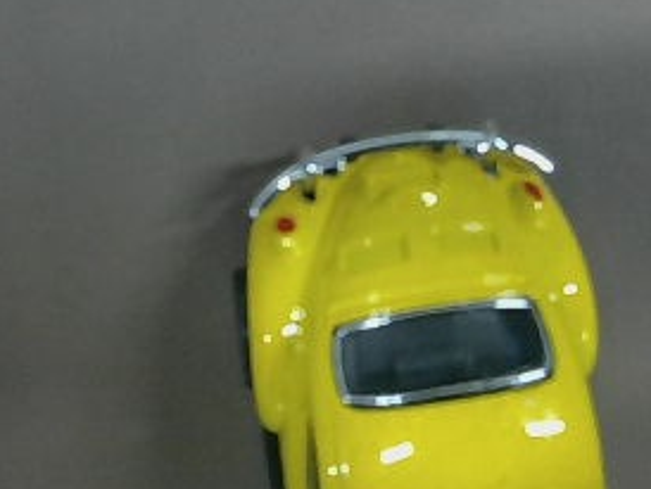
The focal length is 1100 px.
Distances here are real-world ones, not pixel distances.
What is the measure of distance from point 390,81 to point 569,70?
0.03 m

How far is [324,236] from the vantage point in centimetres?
14.0

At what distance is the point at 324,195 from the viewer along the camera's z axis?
14.3 centimetres

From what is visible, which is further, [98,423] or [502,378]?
[98,423]

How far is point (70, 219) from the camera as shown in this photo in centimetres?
15.7

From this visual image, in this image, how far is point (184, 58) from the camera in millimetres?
153

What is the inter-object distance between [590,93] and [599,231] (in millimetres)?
21

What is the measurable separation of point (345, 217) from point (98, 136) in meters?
0.04

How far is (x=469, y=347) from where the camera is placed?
0.13m

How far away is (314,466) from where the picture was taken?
13.8 cm

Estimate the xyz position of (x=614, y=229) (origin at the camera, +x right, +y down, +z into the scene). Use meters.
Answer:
(0.043, -0.002, 0.165)

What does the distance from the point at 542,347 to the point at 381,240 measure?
2.3 cm

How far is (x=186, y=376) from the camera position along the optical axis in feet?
0.54

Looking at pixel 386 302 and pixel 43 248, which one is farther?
pixel 43 248

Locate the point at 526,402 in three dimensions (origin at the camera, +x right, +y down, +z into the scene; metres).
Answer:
(0.024, 0.019, 0.132)

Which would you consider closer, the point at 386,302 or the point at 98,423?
the point at 386,302

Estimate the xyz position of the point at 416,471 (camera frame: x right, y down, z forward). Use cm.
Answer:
(1.1, 2.7, 13.1)

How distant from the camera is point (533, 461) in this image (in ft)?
0.43

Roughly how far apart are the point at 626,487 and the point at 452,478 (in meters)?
0.06

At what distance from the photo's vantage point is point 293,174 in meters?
0.15

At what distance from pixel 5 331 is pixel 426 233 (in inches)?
2.55
